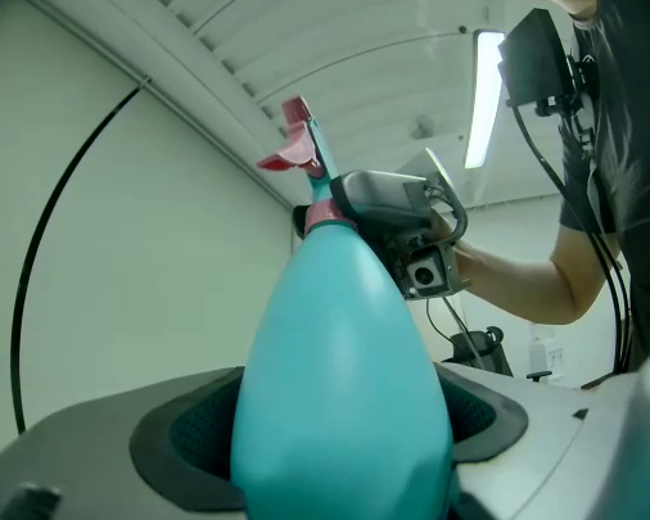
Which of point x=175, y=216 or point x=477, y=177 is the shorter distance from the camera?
Point x=175, y=216 is in front.
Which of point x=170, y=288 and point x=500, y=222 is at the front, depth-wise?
Point x=170, y=288 is closer to the camera.
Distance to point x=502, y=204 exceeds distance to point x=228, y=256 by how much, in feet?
Close to 2.2 feet.
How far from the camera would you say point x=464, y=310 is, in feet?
Around 5.9 feet.
